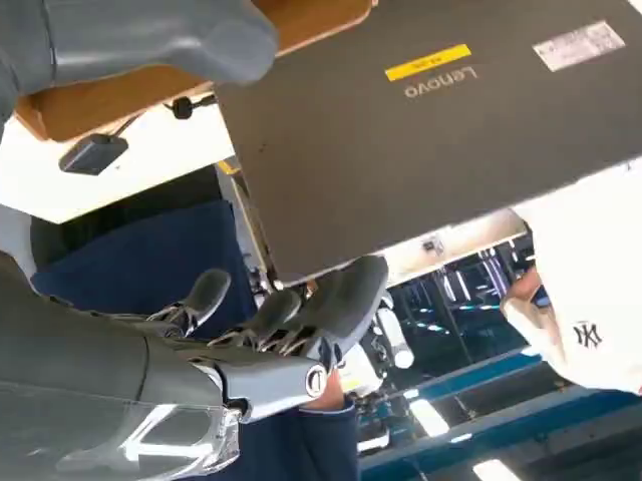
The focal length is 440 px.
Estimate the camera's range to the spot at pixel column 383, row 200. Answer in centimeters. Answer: 32.6 cm
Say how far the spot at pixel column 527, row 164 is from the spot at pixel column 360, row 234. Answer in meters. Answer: 0.133 m
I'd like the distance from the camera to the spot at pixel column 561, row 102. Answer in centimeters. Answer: 35.1 cm
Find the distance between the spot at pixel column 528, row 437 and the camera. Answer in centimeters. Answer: 382.5 cm
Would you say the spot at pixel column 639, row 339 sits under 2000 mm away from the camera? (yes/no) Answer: yes
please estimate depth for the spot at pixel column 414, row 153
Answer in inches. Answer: 13.4 in
